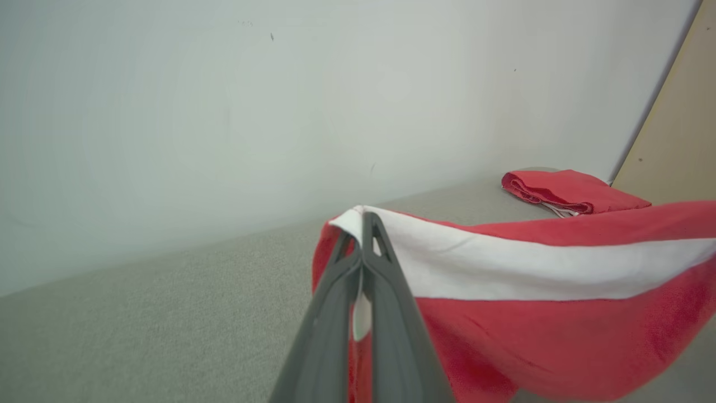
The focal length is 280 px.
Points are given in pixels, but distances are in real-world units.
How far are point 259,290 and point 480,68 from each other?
0.617m

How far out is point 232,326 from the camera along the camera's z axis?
0.784 feet

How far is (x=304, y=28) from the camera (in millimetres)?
413

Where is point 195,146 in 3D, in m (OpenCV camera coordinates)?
(-0.244, -0.072, 0.416)

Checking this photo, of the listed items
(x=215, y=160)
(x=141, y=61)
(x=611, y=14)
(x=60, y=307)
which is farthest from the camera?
(x=611, y=14)

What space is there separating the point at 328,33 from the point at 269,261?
14.12 inches

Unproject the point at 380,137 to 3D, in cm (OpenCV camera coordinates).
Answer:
(5.3, -11.4, 55.8)

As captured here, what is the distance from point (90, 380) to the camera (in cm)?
19.7

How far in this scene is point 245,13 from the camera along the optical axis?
37.4 centimetres

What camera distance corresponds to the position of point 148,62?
350mm

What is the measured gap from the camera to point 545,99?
2.416 feet

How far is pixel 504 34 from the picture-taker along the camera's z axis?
0.583 meters

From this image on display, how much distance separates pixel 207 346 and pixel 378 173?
0.445 metres

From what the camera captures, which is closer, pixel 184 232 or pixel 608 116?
pixel 184 232

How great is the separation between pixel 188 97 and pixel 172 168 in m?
0.111

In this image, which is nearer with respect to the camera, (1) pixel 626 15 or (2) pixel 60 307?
(2) pixel 60 307

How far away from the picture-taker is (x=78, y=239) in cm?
39.4
